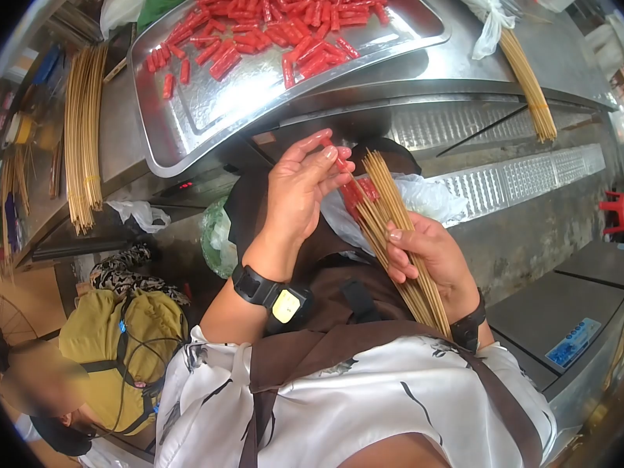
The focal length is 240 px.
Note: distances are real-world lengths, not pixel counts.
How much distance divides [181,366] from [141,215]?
1.286 ft

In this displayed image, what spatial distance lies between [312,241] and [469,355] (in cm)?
26.7

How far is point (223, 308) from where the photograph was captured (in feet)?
0.90

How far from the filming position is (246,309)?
0.27m

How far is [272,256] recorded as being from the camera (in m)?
0.26

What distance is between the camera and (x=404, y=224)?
10.12 inches

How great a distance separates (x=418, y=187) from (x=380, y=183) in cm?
12.0

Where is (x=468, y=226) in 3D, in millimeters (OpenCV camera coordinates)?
(759, -31, 989)

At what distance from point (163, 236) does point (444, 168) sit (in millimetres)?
1428

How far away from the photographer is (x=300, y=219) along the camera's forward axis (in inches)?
10.14

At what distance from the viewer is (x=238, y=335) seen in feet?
0.87

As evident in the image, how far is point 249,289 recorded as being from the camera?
0.26 metres

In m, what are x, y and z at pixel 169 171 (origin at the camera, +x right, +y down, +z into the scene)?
(-0.146, -0.062, 0.207)

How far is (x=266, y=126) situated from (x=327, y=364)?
304 millimetres

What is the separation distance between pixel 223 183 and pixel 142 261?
652 mm

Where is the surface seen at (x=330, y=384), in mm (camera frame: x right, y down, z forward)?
(14, 121, 165)

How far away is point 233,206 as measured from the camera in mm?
534

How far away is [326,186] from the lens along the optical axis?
0.29m
